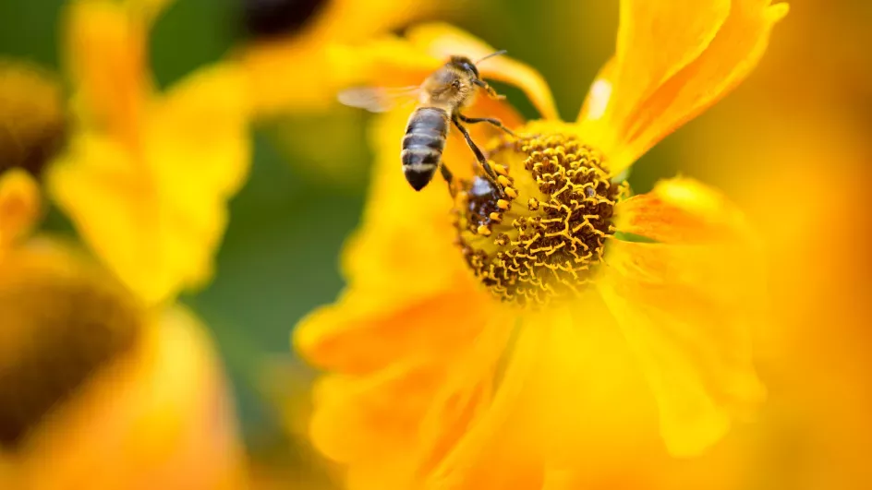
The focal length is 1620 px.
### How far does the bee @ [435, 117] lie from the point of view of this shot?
about 14.0 centimetres

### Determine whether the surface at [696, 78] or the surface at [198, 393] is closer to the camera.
the surface at [696, 78]

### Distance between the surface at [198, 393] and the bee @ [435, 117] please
about 6.7 centimetres

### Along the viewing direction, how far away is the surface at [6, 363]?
about 18.6 centimetres

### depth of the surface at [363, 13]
about 18.9 centimetres

